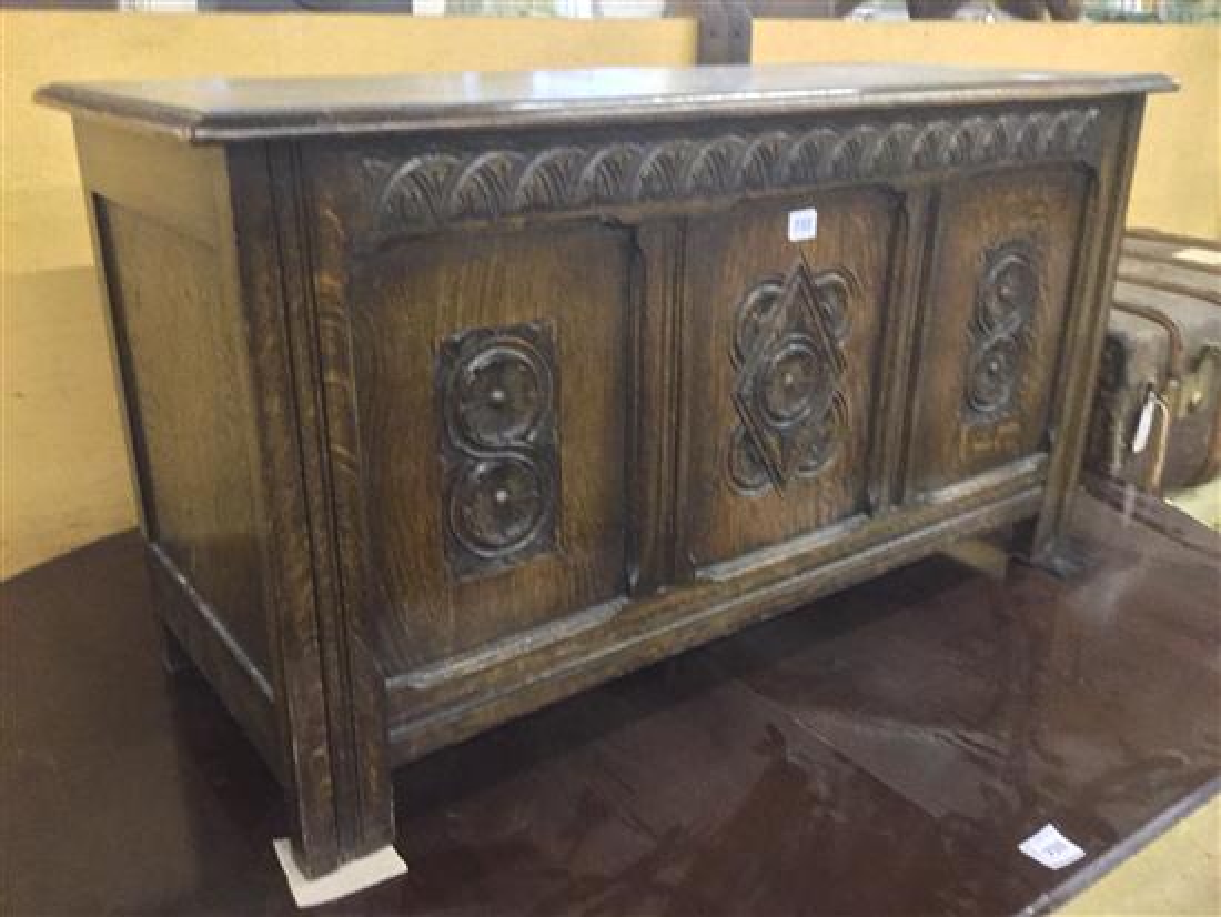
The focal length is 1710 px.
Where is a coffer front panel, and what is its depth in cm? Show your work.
Location: (493, 434)
Edges: (476, 647), (507, 234)
Span in pixels = sqrt((507 - 476)**2 + (647 - 234)**2) = 414 px
Physical span ~ 37.9 cm
Depth = focal length * physical span / span in pixels = 1710 * 37.9 / 414 = 156.5 cm
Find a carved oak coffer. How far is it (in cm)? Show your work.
Location: (573, 369)
Edges: (138, 467), (1115, 245)
Span in pixels = sqrt((1115 - 138)**2 + (467 - 245)**2) = 1002 px
Physical span ~ 94.4 cm
Depth = focal length * physical span / span in pixels = 1710 * 94.4 / 1002 = 161.1 cm
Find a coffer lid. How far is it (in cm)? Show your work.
Location: (560, 101)
Edges: (45, 101), (1173, 83)
Span in pixels = sqrt((1173 - 45)**2 + (101 - 83)**2) = 1128 px
Physical span ~ 101.7 cm
Depth = focal length * physical span / span in pixels = 1710 * 101.7 / 1128 = 154.2 cm
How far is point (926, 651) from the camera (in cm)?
198.5
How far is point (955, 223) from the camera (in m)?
1.858
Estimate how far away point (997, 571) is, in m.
2.194
